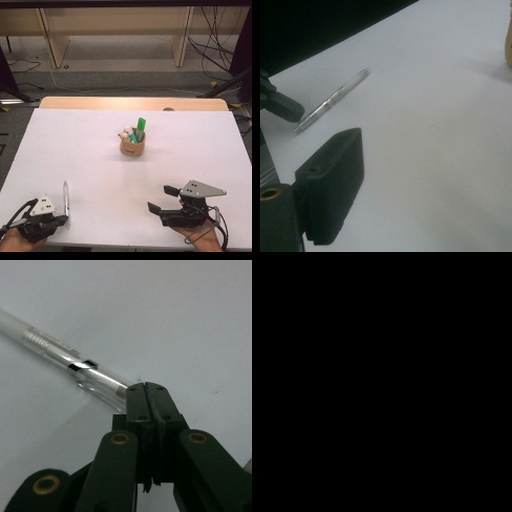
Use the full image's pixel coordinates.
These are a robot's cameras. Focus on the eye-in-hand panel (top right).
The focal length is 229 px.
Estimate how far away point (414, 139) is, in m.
0.24
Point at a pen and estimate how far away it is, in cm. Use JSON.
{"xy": [331, 100], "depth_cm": 32.2}
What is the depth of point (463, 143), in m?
0.22
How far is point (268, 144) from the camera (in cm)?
29.3
